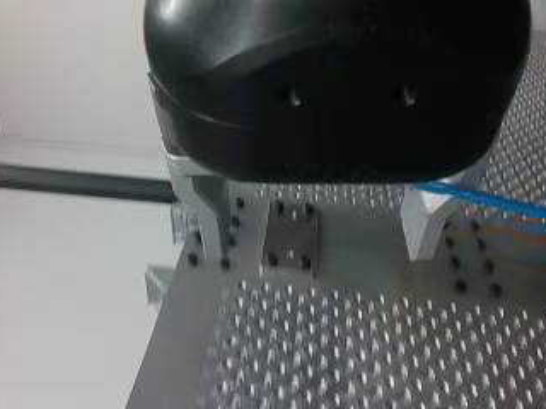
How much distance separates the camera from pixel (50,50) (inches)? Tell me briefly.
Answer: That's 65.8 inches.
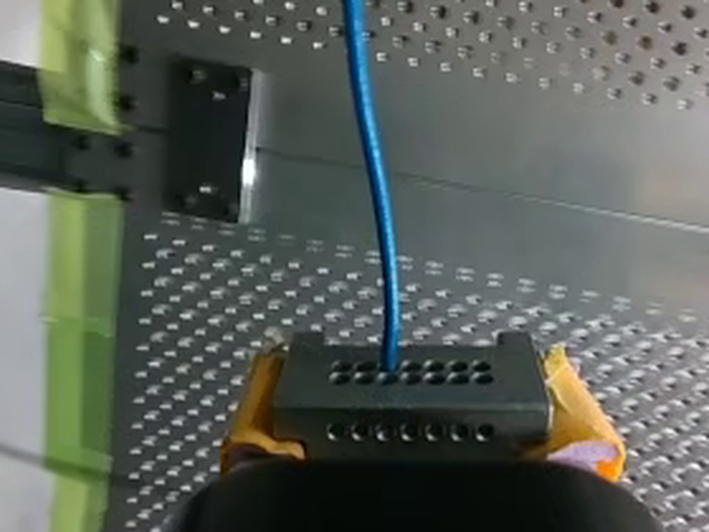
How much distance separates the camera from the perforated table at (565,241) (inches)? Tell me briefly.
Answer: That's 18.5 inches.
